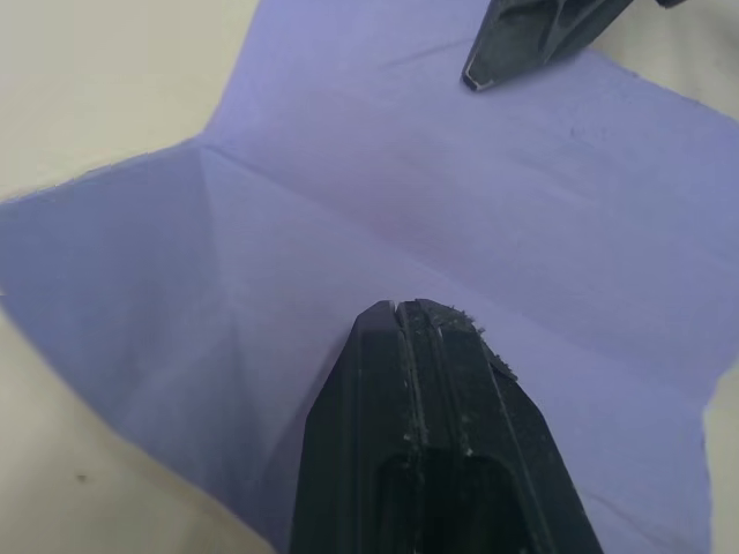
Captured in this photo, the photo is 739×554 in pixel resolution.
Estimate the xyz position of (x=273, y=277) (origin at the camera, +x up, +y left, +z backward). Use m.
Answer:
(0.000, 0.022, -0.103)

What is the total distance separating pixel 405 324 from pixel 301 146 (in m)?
0.06

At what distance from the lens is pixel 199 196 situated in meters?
0.10

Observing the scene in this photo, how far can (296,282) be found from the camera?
104 millimetres

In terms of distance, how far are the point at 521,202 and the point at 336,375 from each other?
7.4cm

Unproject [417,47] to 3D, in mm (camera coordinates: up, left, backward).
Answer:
(63, -13, -124)

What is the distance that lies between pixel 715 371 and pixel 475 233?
69 mm

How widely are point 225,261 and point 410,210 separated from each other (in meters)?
0.05

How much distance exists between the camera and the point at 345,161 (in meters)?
0.12

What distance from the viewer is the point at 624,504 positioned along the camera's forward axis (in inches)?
3.69

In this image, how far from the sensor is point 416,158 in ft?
0.39

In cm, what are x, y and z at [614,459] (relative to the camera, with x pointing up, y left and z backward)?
(-4.0, -5.4, -9.9)

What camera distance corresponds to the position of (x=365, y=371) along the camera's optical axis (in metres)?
0.07

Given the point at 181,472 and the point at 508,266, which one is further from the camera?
the point at 508,266

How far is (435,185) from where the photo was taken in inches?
4.61

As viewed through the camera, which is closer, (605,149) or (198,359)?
(198,359)

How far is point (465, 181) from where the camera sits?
0.12m

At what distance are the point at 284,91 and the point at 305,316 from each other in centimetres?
5.9

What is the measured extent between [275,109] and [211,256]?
0.136ft

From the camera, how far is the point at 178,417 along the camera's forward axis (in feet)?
0.27
